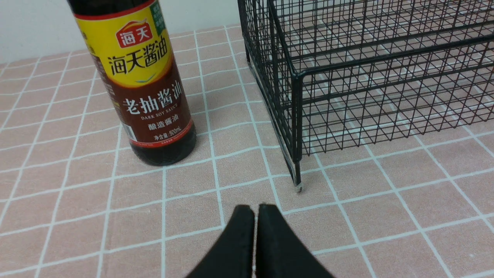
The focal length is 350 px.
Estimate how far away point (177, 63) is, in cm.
49.8
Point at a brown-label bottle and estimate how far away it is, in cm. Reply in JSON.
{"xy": [124, 32], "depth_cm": 25.0}
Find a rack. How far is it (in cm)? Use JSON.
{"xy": [319, 56], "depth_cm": 46.8}
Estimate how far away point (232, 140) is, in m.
0.363
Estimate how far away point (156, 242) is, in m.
0.280
